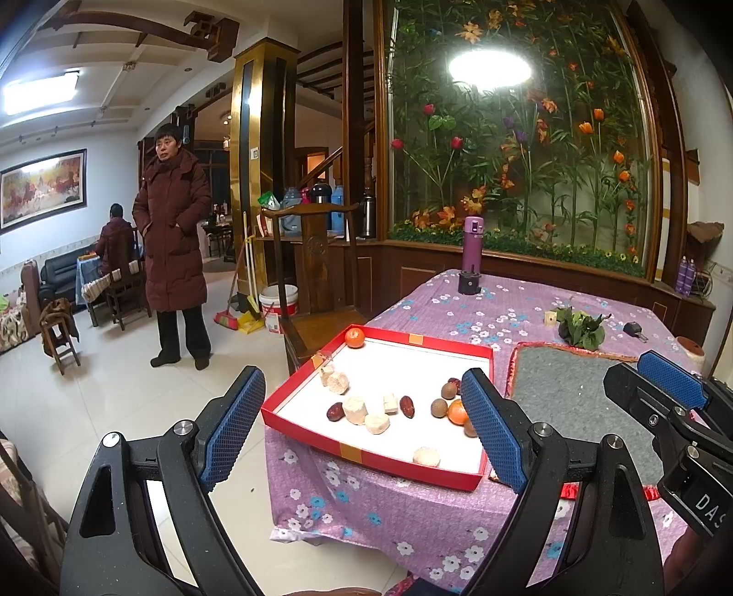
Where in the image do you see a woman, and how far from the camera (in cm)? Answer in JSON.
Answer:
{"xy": [172, 257], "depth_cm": 132.7}

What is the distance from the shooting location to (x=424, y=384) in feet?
1.27

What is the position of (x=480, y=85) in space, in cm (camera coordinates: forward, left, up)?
(122.5, -71.3, 129.3)

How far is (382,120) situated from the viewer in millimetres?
1531

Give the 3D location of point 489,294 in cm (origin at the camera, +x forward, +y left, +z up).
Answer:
(79.5, -38.7, 1.5)

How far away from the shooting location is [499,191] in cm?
141.2

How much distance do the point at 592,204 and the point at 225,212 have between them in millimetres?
5345

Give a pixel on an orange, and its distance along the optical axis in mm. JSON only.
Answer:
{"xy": [354, 337], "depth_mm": 483}

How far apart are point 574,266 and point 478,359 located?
1332 millimetres

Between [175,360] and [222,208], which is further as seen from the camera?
[222,208]

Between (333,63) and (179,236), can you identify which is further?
(333,63)

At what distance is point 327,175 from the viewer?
7.023ft

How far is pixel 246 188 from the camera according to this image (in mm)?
2087

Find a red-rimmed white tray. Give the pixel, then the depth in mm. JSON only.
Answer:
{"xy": [367, 459], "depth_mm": 252}

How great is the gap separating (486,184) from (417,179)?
1.418ft

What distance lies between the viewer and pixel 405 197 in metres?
1.71

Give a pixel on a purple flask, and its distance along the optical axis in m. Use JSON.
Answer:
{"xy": [472, 245], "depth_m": 0.820}

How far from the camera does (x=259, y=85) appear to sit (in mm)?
1714

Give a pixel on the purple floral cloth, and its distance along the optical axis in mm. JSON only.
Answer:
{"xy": [504, 307], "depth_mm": 697}

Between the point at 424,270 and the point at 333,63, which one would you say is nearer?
the point at 424,270

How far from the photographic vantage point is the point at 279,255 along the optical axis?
1193 millimetres

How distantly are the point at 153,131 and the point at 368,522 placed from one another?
5236 mm
